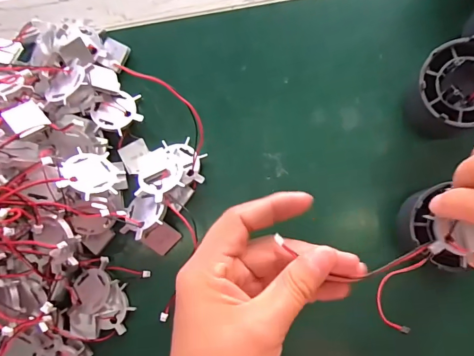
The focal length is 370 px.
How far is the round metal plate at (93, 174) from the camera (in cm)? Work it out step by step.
Opposite edges: (59, 172), (122, 172)
Physical size ≈ 4.2 cm
Size in the image = 122 - 59 = 63 px
Depth = focal length * physical size / size in the image = 370 * 4.2 / 63 = 24.7 cm
